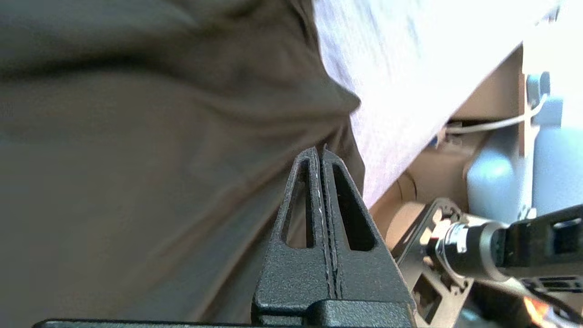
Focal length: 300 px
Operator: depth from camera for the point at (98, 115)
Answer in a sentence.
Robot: In camera coordinates, the point at (98, 115) has a depth of 13.4 cm.
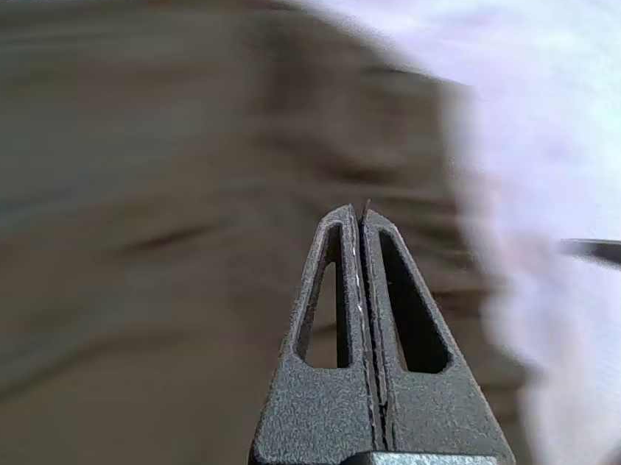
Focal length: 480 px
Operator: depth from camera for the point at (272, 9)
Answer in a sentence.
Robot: In camera coordinates, the point at (272, 9) has a depth of 26.0 cm.
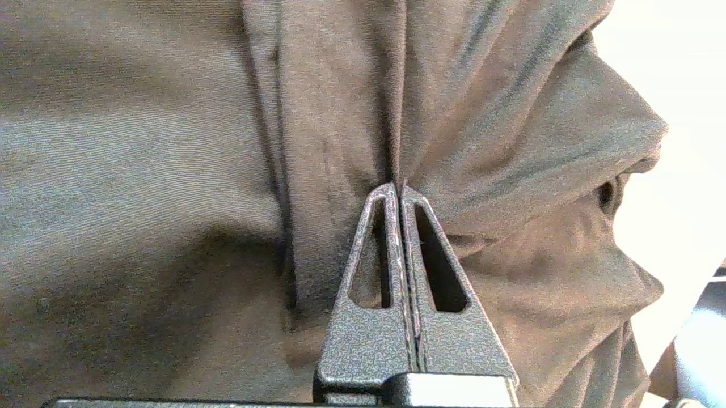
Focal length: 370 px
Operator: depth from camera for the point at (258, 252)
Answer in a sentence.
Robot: In camera coordinates, the point at (258, 252) has a depth of 11.1 cm.
